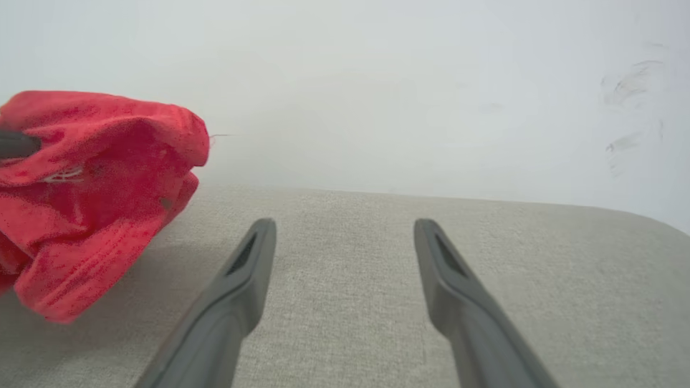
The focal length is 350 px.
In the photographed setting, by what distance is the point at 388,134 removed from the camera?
57.3 centimetres

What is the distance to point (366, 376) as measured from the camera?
19.7 centimetres

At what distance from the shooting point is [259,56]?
1.780 ft

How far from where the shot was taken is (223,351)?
0.226 ft

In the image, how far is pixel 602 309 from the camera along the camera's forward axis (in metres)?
0.250

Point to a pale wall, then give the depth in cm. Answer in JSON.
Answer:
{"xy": [385, 61], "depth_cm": 52.7}

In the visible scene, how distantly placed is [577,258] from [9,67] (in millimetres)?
898

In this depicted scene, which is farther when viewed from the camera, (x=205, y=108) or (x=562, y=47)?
(x=205, y=108)

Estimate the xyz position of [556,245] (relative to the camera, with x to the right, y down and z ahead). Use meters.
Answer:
(0.197, 0.048, 0.323)

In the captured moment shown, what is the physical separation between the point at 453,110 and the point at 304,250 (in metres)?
0.365

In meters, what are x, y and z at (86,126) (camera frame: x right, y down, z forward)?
(-0.133, -0.035, 0.176)

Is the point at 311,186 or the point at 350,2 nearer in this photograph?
the point at 350,2

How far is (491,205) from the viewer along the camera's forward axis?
0.404 meters

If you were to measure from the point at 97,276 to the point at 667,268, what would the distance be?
0.434 meters

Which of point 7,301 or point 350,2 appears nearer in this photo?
point 7,301

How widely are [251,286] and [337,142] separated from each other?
518mm

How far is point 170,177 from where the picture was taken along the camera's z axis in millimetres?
194

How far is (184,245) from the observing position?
0.305 meters
